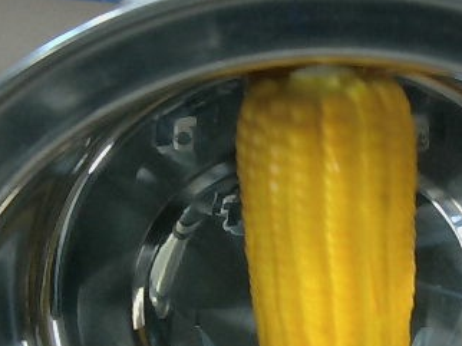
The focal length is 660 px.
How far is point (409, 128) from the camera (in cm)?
18.0
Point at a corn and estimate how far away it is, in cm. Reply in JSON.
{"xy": [326, 142], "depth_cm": 17.0}
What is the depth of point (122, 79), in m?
0.13
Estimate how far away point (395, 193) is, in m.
0.18
